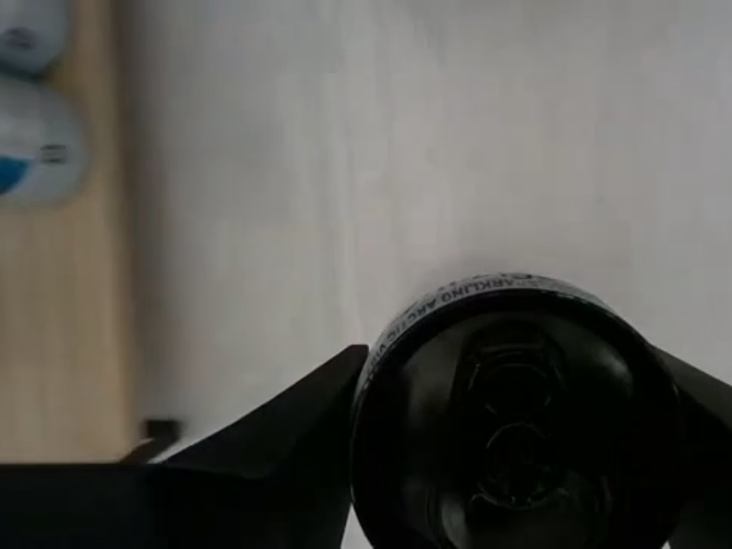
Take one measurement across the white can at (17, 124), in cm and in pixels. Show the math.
Real span ~ 5.0 cm
Opposite edges: (17, 80), (17, 202)
Span in pixels = 202 - 80 = 122 px
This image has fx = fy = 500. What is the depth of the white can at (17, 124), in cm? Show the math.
Distance = focal length * real span / span in pixels = 500 * 5.0 / 122 = 20.5 cm
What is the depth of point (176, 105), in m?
0.275
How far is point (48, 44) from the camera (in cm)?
21.9
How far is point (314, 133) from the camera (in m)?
0.271
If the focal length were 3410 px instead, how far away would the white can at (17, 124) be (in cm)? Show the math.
Distance = focal length * real span / span in pixels = 3410 * 5.0 / 122 = 139.8 cm
